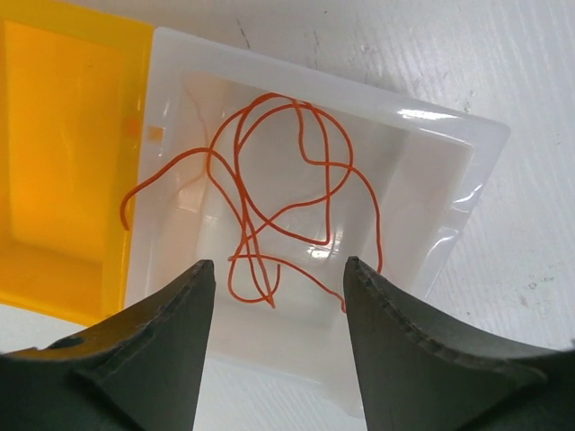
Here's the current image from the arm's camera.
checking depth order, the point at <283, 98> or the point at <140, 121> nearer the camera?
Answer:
point at <140, 121>
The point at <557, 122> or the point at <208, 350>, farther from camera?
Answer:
point at <208, 350>
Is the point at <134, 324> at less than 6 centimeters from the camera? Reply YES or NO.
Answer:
NO
